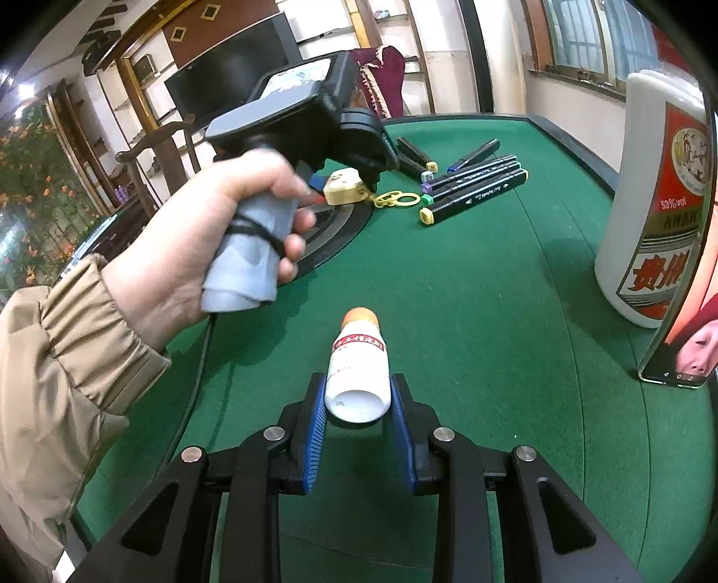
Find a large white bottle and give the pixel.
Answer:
(646, 202)

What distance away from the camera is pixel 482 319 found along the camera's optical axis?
0.489ft

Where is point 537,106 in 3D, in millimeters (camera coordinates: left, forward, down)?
(-1172, 1099, -1304)

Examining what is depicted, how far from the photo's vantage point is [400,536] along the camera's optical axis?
3.49 inches

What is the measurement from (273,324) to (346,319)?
0.242ft

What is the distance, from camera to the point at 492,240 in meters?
0.189

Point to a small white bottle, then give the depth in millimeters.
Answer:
(359, 367), 108 millimeters

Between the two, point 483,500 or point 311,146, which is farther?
point 311,146

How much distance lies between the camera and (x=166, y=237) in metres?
0.097

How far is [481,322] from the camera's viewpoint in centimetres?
14.8

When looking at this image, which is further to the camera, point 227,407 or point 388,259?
point 388,259

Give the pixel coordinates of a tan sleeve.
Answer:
[67,358]

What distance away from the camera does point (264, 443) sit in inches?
2.83

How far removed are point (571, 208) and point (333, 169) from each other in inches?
12.44

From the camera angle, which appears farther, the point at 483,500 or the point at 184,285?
the point at 184,285

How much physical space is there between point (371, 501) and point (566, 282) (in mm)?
177

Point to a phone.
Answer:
[682,314]

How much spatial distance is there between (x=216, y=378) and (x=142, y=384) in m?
0.066

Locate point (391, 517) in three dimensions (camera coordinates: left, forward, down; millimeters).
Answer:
(-16, 96, 91)

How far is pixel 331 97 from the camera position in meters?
0.118

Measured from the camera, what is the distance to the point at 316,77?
0.460 feet
